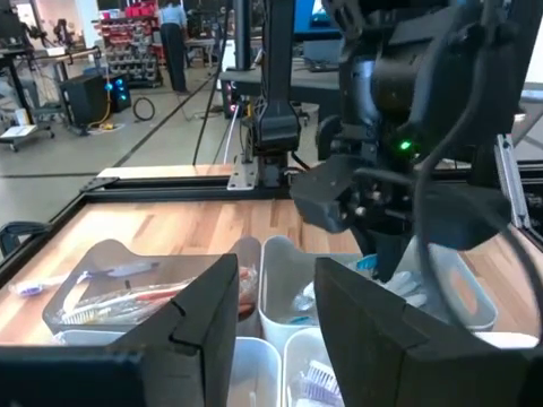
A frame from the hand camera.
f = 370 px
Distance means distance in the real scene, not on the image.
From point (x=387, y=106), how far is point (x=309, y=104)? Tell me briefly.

I'd say 71.1 cm.

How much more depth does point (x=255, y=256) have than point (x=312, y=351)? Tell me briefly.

I'd say 12.6 cm.

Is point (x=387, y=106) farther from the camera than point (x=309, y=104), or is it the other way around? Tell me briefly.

The farther one is point (x=309, y=104).

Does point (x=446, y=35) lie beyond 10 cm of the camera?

yep

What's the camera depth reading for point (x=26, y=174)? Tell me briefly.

305.5 cm or so.

